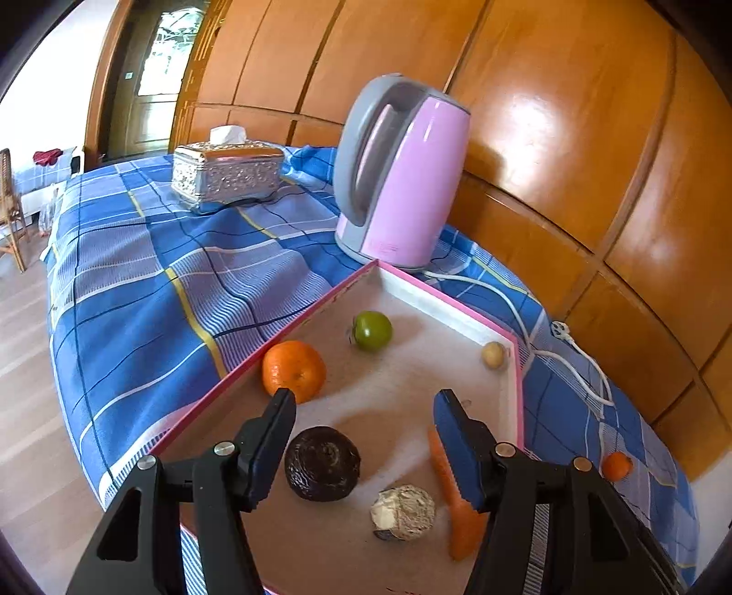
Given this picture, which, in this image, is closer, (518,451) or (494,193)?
(518,451)

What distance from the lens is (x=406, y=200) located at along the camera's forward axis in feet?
1.003

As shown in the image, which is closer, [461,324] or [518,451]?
[518,451]

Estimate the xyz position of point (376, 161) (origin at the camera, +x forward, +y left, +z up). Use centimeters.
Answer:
(28.4, -1.4, 17.8)

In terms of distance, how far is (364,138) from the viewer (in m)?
0.234

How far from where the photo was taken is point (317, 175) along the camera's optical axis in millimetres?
592

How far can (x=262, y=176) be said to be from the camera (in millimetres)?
406

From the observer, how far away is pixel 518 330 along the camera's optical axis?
37.9 centimetres

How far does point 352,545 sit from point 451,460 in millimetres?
84

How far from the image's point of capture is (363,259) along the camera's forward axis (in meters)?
0.352

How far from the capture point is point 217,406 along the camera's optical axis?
136mm

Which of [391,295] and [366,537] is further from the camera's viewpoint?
[391,295]

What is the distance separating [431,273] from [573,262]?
10.88 inches

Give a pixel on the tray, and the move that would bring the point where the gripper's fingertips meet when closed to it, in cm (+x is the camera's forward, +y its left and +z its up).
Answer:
(458,316), offset (16.8, -10.5, 3.7)

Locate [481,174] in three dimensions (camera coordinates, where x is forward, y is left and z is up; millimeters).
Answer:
(429, -214, 261)

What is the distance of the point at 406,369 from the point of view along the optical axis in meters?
0.235

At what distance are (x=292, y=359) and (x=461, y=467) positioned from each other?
11.2 centimetres

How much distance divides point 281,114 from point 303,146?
144 mm
